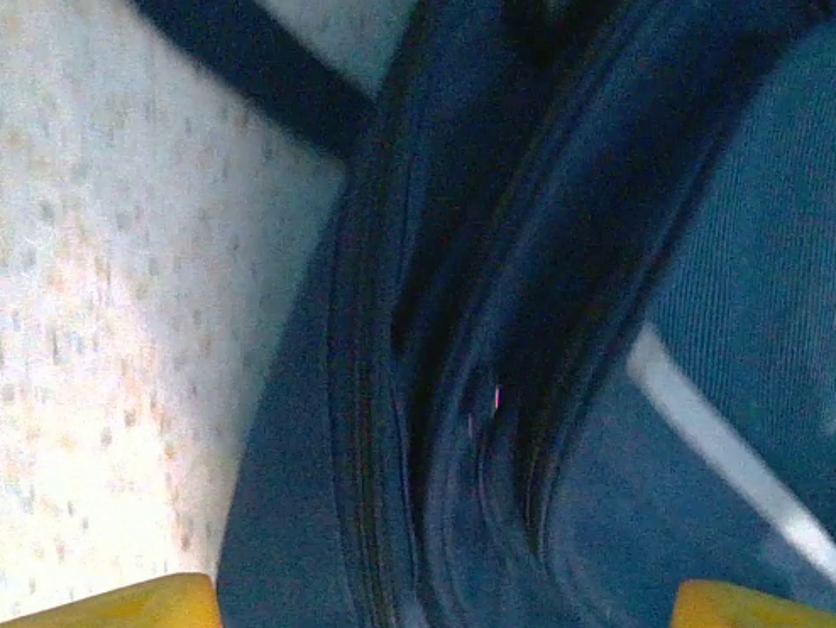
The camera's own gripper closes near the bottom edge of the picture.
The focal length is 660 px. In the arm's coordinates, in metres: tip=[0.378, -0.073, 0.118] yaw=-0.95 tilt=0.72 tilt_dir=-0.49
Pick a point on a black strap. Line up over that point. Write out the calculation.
Black strap: pixel (207, 16)
Where the gripper would land: (258, 484)
Error right in the picture ≈ 0.008 m, ignoring height (the point only appears left of the landing spot because of the viewpoint)
Error up in the picture ≈ 0.109 m
Picture right, in the arm's axes = (cos(yaw), sin(yaw)) = (cos(-0.95), sin(-0.95)) = (0.582, -0.813)
Picture up, in the arm's axes = (-sin(yaw), cos(yaw)) = (0.813, 0.582)
Move = error right × picture right + error up × picture up = 0.008 × (0.582, -0.813) + 0.109 × (0.813, 0.582) = (0.093, 0.057) m
Target = tip + move = (0.378, -0.073) + (0.093, 0.057) = (0.471, -0.016) m
Length of the move = √(0.093² + 0.057²) = 0.109 m
Lined up before the move (within 0.02 m)? 0.109 ≥ 0.02, so no
